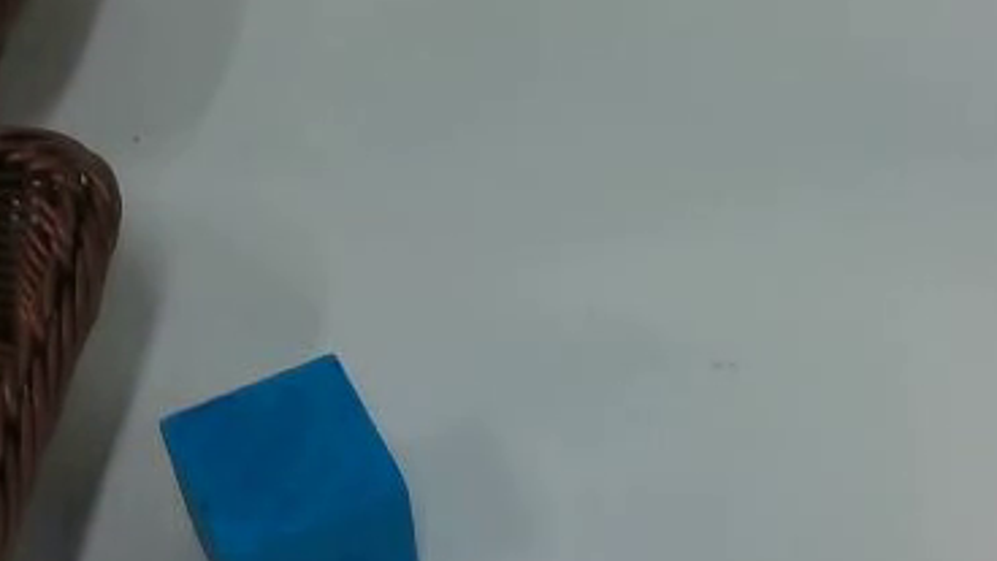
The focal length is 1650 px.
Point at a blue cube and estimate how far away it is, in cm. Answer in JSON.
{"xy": [293, 502], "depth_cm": 40.6}
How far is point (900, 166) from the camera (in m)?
0.550
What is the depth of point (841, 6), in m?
0.603
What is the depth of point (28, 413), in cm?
40.9
